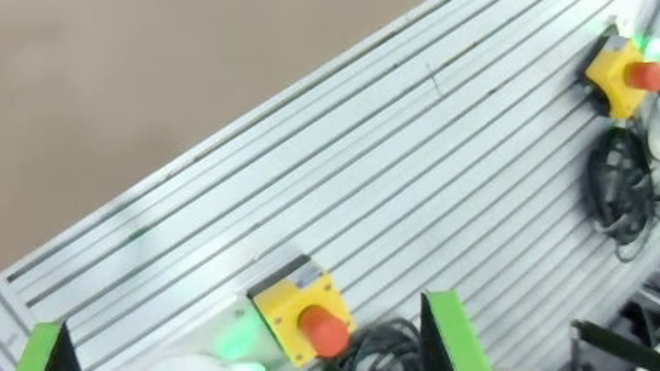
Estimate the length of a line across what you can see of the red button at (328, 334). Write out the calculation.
Physical size ≈ 5.4 cm
Endpoints: (308, 306), (342, 353)
Apparent size = √((342 − 308)² + (353 − 306)²) = 58 px
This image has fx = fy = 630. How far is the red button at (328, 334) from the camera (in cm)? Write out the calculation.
Distance = focal length × physical size / apparent size = 630 × 5.4 / 58 = 58.7 cm
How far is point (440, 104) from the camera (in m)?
0.658
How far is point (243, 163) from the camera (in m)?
0.600
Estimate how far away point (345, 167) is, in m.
0.634
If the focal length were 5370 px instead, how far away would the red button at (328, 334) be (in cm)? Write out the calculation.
Distance = focal length × physical size / apparent size = 5370 × 5.4 / 58 = 500.0 cm
